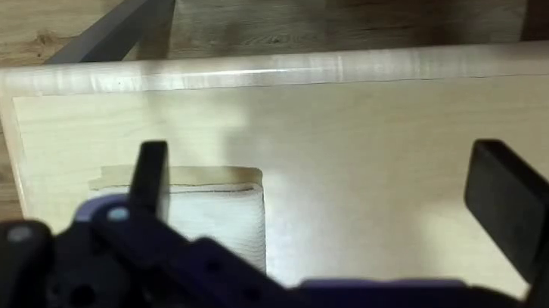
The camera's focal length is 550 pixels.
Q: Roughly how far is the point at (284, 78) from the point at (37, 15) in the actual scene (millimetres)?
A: They're about 954 mm apart.
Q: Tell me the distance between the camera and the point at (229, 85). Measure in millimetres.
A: About 547 mm from the camera.
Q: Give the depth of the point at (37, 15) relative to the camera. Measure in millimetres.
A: 1259 mm or so.
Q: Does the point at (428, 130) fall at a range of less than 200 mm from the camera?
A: no
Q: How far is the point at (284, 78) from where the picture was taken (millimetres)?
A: Roughly 543 mm from the viewpoint.
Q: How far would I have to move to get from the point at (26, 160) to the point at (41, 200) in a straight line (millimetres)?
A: That's roughly 49 mm.
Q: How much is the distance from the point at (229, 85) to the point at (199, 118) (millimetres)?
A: ~46 mm
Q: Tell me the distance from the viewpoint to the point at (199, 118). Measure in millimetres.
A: Maybe 556 mm.
